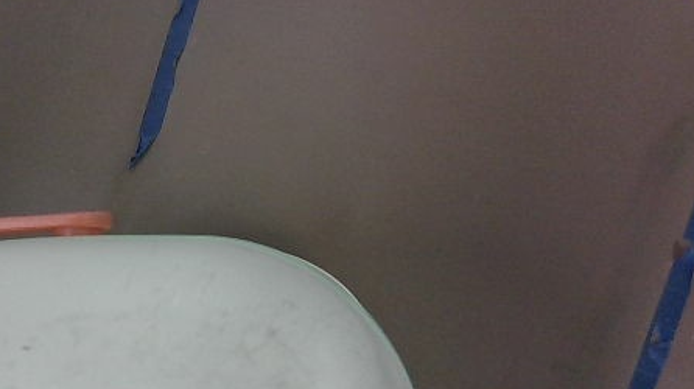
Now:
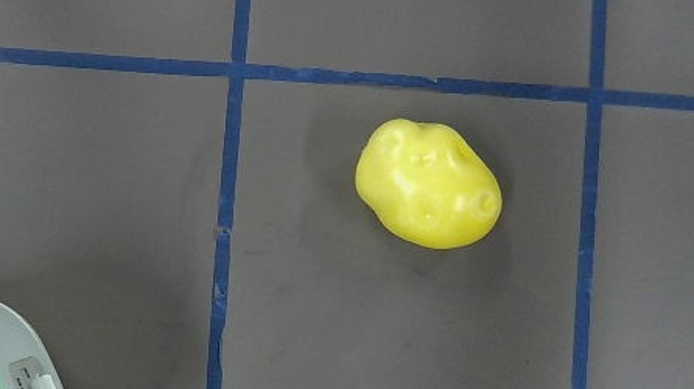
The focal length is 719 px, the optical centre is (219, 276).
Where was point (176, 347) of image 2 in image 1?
out of view
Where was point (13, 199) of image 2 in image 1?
[376, 135]
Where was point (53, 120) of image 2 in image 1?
[464, 29]
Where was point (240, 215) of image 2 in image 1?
out of view
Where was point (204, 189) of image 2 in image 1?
[676, 176]
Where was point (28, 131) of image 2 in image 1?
[423, 39]
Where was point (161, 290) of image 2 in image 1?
[566, 313]
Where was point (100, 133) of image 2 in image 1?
[531, 60]
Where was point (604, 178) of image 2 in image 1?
out of view
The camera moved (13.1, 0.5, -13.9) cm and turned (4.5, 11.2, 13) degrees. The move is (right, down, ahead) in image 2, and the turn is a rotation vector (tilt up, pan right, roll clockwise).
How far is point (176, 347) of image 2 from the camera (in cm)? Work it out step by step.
Same point in image 1: out of view, so can't triangulate
Depth by eye: about 48.0 cm
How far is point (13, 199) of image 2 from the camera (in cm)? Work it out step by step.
Same point in image 1: (376, 135)
Lens distortion: small
Without the rotation = (376, 135) rotated by (-4.5, -11.2, -13) degrees = (205, 180)
Parallax in x = 205 - 13 = 192 px
Pixels from centre = 205 - 219 = -14 px
Depth = (focal length * move right - pixels from centre * move ahead) / parallax = (719 * 13.1 - (-14) * (-13.9)) / 192 = (9418.9 - 194.6) / 192 = 9224.3 / 192 = 48.0 cm
